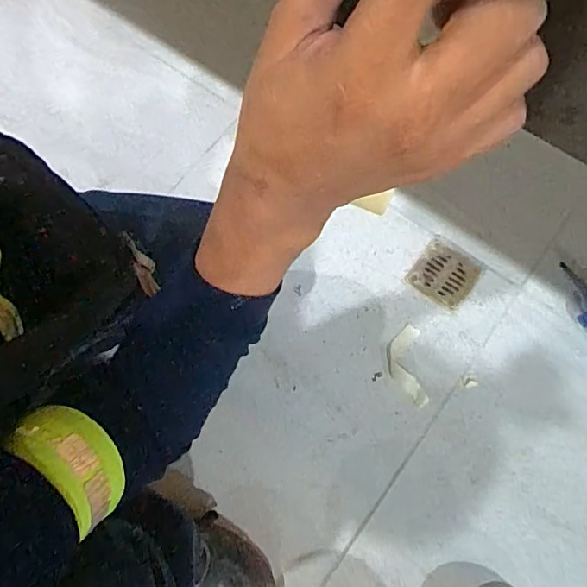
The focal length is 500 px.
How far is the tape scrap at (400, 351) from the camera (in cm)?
79.4
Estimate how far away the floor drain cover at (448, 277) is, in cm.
84.5
